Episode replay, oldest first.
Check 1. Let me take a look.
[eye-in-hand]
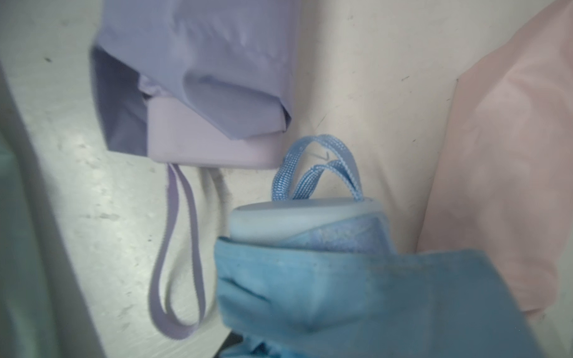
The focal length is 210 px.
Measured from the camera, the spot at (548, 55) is 0.09 metres away.
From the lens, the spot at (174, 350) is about 0.11 metres away.
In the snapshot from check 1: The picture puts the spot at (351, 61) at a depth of 0.13 metres.
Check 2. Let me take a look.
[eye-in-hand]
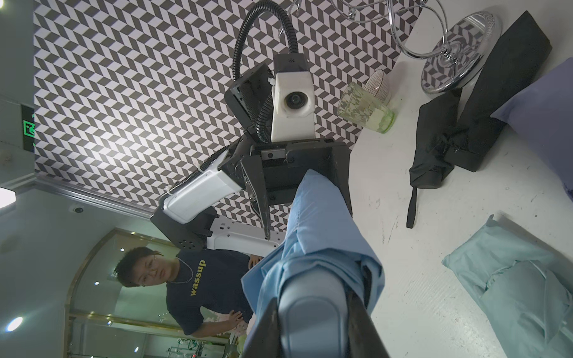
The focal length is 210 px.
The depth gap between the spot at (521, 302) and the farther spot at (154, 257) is 0.92 metres.
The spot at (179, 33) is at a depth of 0.60 metres.
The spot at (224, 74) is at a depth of 0.64 metres.
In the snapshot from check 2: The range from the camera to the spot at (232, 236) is 0.45 metres.
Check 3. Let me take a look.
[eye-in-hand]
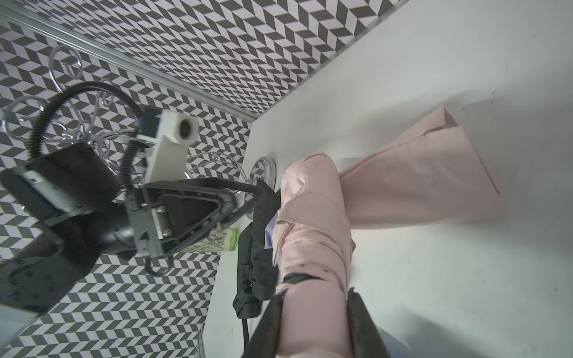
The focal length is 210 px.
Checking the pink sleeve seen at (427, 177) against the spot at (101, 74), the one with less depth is the pink sleeve seen at (427, 177).
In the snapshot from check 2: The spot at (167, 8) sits 0.57 metres from the camera.
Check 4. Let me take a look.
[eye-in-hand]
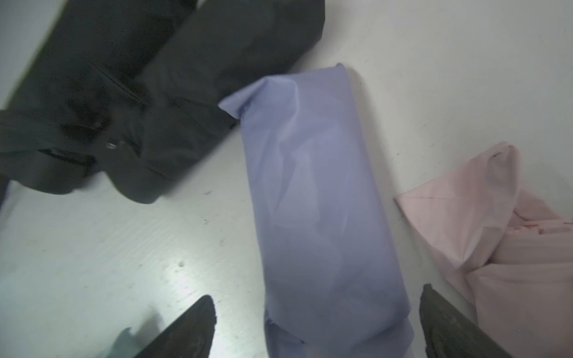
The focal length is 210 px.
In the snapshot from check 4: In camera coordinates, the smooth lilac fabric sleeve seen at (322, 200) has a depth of 0.12 metres.
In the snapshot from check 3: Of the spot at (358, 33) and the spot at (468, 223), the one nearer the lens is the spot at (468, 223).
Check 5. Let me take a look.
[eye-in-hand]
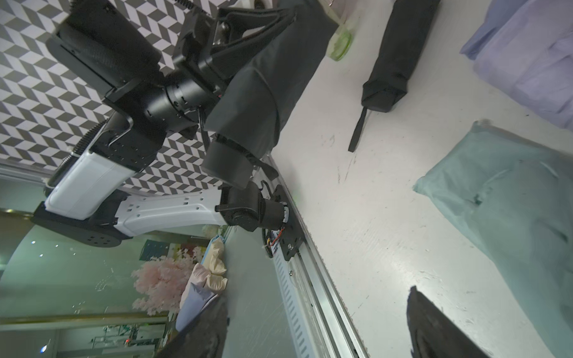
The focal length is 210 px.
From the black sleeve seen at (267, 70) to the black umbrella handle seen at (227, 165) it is 0.08 metres.
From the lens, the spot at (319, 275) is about 0.35 metres away.
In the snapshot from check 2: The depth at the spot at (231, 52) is 0.62 metres.
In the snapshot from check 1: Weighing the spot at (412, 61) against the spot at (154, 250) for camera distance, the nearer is the spot at (154, 250).
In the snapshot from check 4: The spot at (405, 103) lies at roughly 0.16 metres from the camera.
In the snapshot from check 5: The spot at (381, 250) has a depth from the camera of 0.26 metres.
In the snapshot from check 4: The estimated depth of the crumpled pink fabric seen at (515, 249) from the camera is 0.10 metres.
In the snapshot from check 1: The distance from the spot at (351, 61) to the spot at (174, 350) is 0.18 metres.
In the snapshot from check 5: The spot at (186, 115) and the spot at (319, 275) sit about 0.30 metres from each other.
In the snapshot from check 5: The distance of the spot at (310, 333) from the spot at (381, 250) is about 0.18 metres.
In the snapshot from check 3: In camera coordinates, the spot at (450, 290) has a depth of 0.14 metres.
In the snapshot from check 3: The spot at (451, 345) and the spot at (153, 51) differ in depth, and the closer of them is the spot at (451, 345).
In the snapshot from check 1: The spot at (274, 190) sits 0.11 metres from the camera.
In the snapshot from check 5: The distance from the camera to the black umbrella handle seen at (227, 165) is 0.17 metres.
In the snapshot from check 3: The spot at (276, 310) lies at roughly 0.08 metres from the camera.
